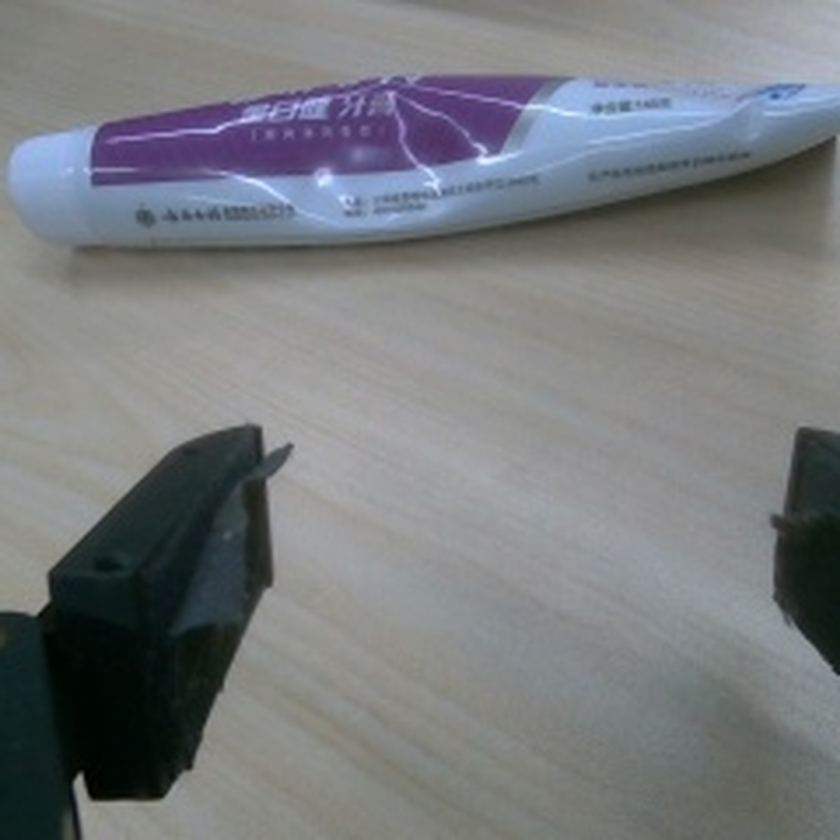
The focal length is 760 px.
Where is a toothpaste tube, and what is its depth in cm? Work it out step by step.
Location: (400, 155)
Edges: (441, 78), (460, 230)
Span in pixels = sqrt((460 - 441)^2 + (230 - 78)^2) = 153 px
Real span ≈ 3.5 cm
Distance from the camera = focal length * real span / span in pixels = 760 * 3.5 / 153 = 17.4 cm
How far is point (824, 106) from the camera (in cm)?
14.9
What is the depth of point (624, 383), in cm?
16.0
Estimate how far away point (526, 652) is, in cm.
13.4
